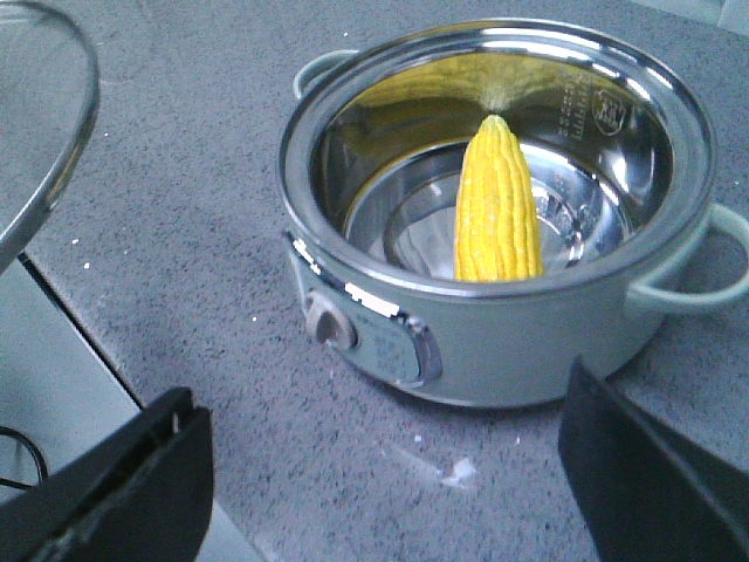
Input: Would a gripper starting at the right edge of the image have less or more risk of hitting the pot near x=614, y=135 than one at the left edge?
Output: more
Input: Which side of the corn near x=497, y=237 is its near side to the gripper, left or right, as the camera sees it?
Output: left
